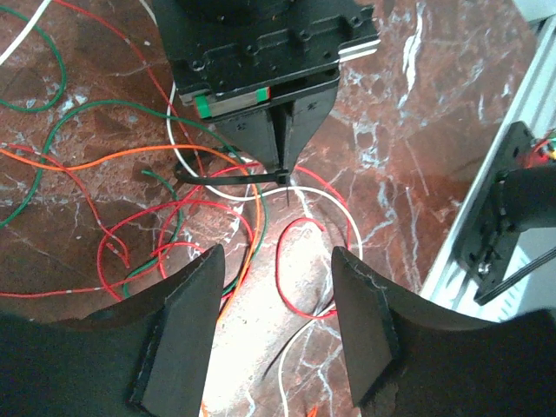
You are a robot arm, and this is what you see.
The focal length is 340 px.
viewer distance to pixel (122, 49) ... 8.4 inches.
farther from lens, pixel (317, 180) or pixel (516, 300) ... Pixel (516, 300).
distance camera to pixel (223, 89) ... 4.8 inches.
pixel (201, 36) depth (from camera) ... 4.8 inches.
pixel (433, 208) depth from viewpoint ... 12.8 inches.
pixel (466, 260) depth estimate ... 12.7 inches.
